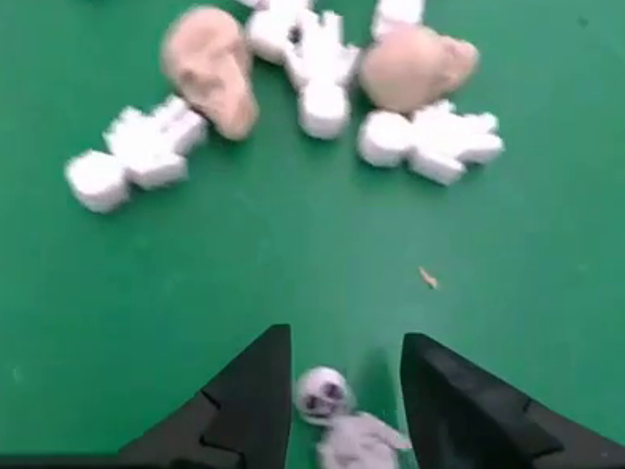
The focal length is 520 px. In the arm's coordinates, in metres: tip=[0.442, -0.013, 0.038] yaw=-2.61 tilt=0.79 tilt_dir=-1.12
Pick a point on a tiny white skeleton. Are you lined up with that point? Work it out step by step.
Tiny white skeleton: pixel (355, 444)
Where the gripper would land if lowered straight down: (345, 359)
Error right in the image: about 0.002 m
Error up in the image: about -0.017 m
Image right, in the arm's axes = (cos(yaw), sin(yaw)) = (cos(-2.61), sin(-2.61)) = (-0.862, -0.507)
Image up, in the arm's axes = (-sin(yaw), cos(yaw)) = (0.507, -0.862)
Move = error right * image right + error up * image up = 0.002 * (-0.862, -0.507) + (-0.017) * (0.507, -0.862) = (-0.010, 0.014) m
Goal = tip + move = (0.442, -0.013) + (-0.010, 0.014) = (0.432, 0.001) m
Length of the move = sqrt((-0.010)^2 + 0.014^2) = 0.017 m
Lined up (within 0.02 m)? 0.017 < 0.02, so yes
